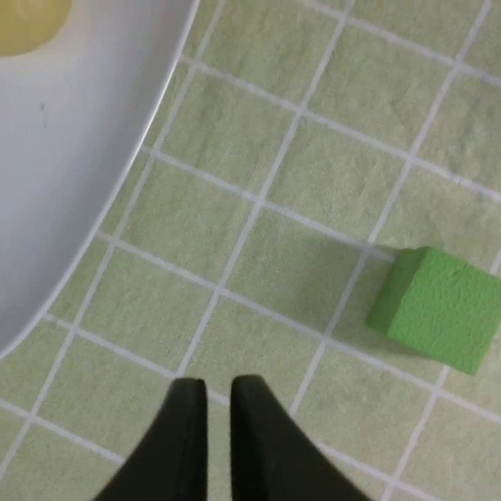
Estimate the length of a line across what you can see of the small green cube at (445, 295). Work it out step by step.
Physical size ≈ 3.5 cm
Edge pixels: (419, 351), (463, 261)
Size in the image = √((463 − 419)² + (351 − 261)²) = 100 px
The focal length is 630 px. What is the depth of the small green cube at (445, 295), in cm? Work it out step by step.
Depth = focal length × physical size / size in the image = 630 × 3.5 / 100 = 22.1 cm
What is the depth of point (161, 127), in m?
0.265
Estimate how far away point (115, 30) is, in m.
0.261
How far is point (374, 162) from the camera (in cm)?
26.0
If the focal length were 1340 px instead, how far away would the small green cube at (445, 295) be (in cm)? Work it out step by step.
Depth = focal length × physical size / size in the image = 1340 × 3.5 / 100 = 46.9 cm
